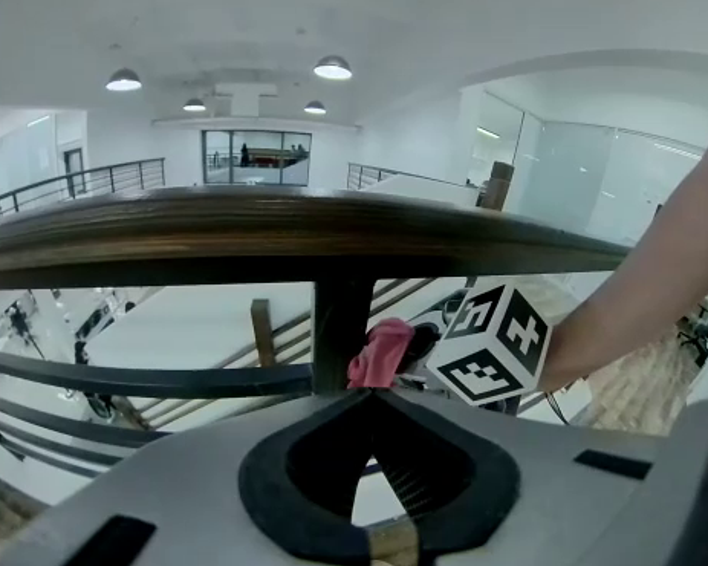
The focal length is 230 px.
(1) What distance is point (315, 123) from the camera at? Roughly is fine. Reply in plain English.
Solution: The estimated depth of point (315, 123) from the camera is 6.3 meters.
(2) How far away does point (428, 328) sit from the point where this was shot? Roughly is fine. Reply in plain English.
Solution: In camera coordinates, point (428, 328) has a depth of 0.3 meters.
(3) Estimate the distance between the camera and point (213, 302). Roughly is fine. Reply in plain English.
Solution: In camera coordinates, point (213, 302) has a depth of 1.9 meters.
